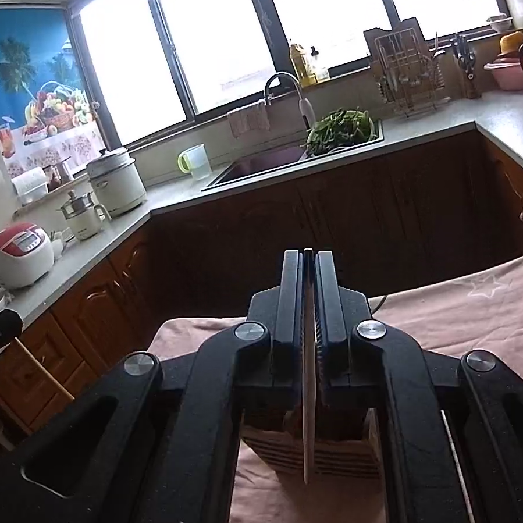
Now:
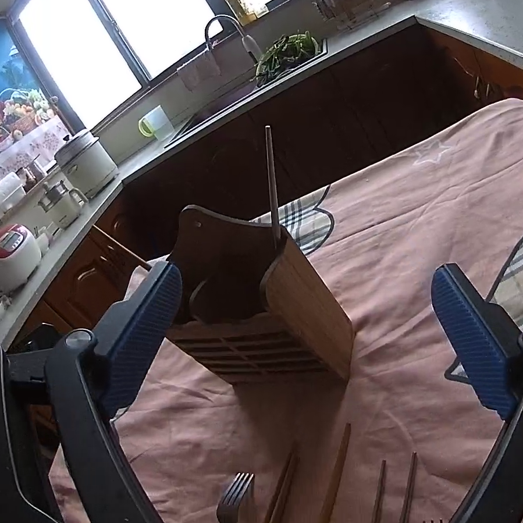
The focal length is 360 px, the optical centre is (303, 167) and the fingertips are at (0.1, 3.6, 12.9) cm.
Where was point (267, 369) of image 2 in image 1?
[317, 465]
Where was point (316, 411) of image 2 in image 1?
[359, 512]
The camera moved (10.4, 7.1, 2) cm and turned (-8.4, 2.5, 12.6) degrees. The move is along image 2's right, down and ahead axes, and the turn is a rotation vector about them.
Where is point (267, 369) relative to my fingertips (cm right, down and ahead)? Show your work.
Same point in image 1: (317, 465)
Lens distortion: too large to triangulate
Depth by eye ≈ 29.0 cm
Right of the camera ≈ -3.3 cm
Down from the camera ≈ 18.4 cm
Offset = (right, down, depth) - fingertips = (-3.3, 18.4, 29.0) - (0.1, 3.6, 12.9) = (-3.4, 14.8, 16.1) cm
If I closed now, would that point be between the fingertips? no
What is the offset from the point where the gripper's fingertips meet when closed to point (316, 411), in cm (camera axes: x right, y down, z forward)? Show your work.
Same point in image 1: (359, 512)
Lens distortion: too large to triangulate
Depth by eye ≈ 26.4 cm
Right of the camera ≈ 1.1 cm
Down from the camera ≈ 21.5 cm
Offset = (right, down, depth) - fingertips = (1.1, 21.5, 26.4) - (0.1, 3.6, 12.9) = (1.0, 17.9, 13.5) cm
If I closed now, would that point be between the fingertips? no
